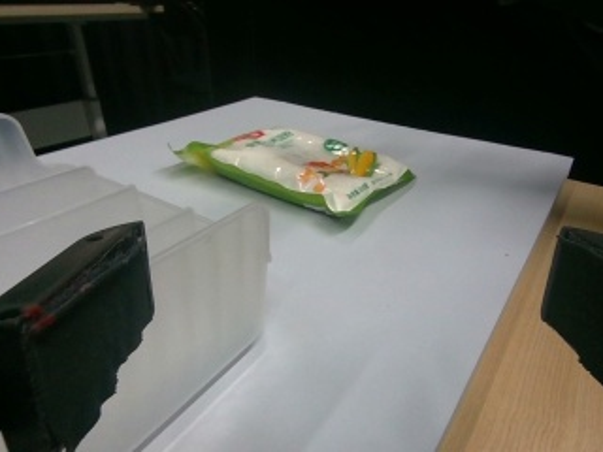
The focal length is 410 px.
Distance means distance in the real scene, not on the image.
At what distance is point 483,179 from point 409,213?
12.3 centimetres

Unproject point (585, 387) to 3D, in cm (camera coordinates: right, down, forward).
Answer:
(15.8, 9.0, 22.3)

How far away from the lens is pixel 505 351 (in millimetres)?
246

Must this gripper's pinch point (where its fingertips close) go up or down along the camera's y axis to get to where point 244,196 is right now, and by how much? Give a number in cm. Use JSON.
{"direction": "up", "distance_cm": 3.5}

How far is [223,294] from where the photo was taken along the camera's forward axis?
0.18m

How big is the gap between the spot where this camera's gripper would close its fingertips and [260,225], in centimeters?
7.4

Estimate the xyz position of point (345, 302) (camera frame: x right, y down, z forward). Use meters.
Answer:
(0.028, 0.048, 0.258)

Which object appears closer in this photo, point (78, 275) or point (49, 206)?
point (78, 275)

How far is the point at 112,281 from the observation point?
0.07 meters

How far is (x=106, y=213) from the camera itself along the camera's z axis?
246 mm

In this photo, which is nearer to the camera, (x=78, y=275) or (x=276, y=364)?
(x=78, y=275)

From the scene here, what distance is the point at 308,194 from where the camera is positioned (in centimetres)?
34.7

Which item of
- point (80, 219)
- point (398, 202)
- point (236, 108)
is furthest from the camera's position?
point (236, 108)

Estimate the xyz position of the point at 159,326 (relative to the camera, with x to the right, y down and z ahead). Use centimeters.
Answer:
(-5.2, 3.7, 15.2)

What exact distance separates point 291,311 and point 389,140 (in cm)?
35.8

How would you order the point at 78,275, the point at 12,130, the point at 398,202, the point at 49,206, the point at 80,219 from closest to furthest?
the point at 78,275 → the point at 80,219 → the point at 49,206 → the point at 12,130 → the point at 398,202

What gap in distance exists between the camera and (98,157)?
475mm

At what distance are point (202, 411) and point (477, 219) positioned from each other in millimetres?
273

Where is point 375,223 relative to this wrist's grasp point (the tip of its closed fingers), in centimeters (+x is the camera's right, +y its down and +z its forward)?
(5.2, -1.0, 23.4)

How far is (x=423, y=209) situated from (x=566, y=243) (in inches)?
11.55

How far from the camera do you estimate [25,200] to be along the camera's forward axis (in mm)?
250

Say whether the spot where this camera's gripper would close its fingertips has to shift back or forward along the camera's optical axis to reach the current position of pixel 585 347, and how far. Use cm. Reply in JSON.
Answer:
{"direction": "back", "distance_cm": 3.4}

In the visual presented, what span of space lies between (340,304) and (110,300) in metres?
0.20

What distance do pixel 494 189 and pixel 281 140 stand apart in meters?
0.23

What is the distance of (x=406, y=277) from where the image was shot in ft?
0.92

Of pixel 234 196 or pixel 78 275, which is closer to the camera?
pixel 78 275

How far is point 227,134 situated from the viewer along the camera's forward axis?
556 mm
